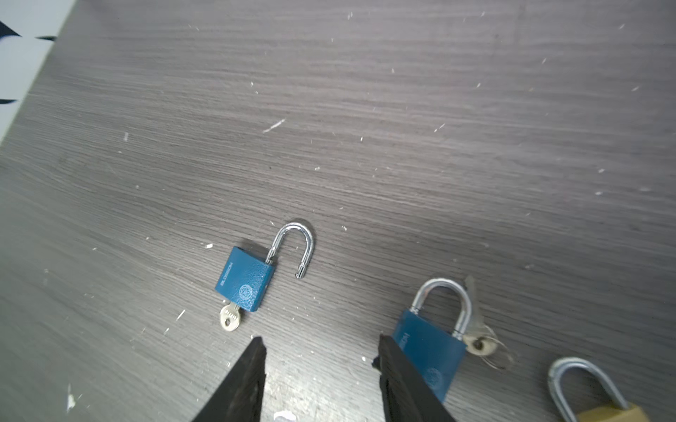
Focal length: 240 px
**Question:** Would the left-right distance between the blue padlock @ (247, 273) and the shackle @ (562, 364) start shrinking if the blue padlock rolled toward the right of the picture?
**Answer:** Yes.

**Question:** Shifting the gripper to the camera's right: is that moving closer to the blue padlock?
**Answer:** No.

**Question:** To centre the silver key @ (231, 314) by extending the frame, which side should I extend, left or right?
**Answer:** Left.

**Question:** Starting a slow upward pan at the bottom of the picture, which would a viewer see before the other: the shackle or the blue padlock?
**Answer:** The shackle.

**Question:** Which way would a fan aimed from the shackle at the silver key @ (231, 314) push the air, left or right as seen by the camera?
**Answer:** Left.

